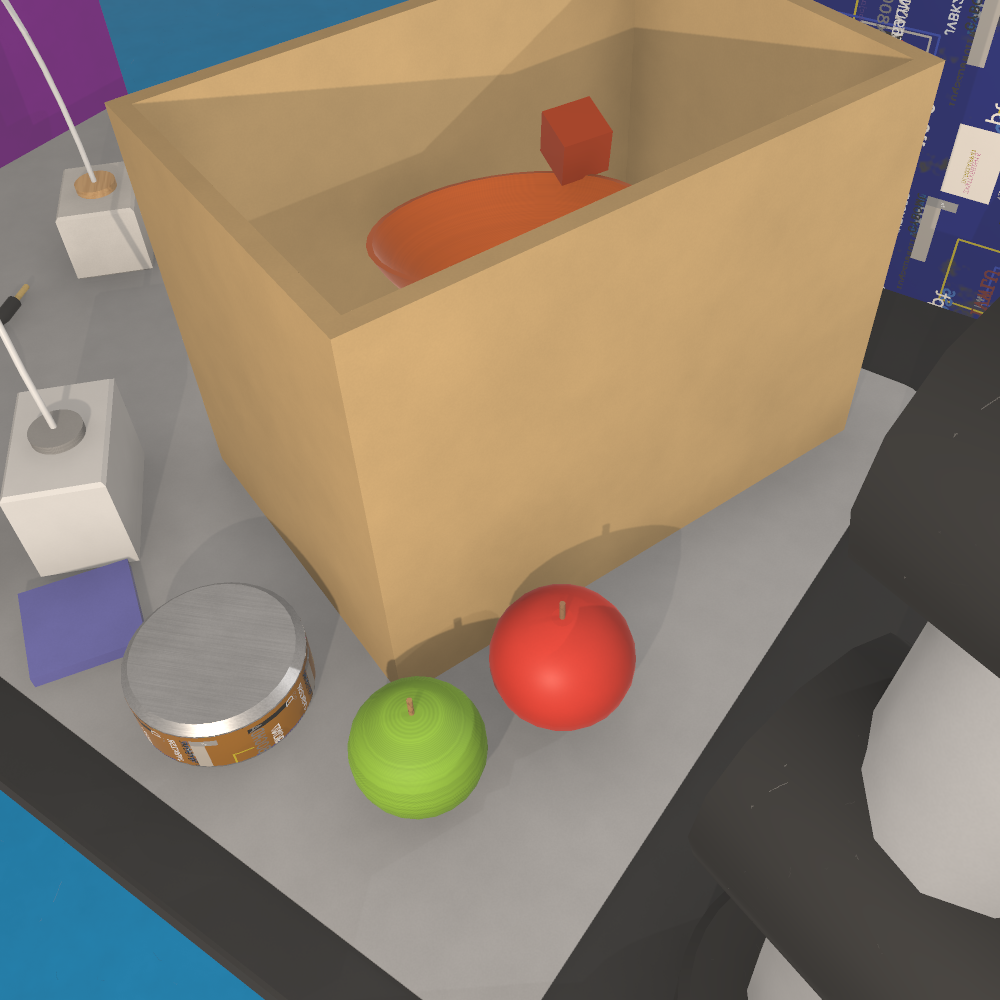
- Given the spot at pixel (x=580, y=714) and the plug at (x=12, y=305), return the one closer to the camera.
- The spot at pixel (x=580, y=714), by the look of it.
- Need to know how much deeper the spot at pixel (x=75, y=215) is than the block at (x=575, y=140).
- The spot at pixel (x=75, y=215) sits 17.9 cm further back.
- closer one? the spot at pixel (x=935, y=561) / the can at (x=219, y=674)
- the spot at pixel (x=935, y=561)
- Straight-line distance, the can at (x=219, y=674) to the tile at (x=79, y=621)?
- approx 10.5 cm
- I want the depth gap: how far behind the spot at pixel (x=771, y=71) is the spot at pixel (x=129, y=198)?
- The spot at pixel (x=129, y=198) sits 19.4 cm further back.
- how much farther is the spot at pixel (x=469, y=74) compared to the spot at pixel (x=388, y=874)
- It's 9.8 cm farther away.
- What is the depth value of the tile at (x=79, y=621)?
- Roughly 54.7 cm.
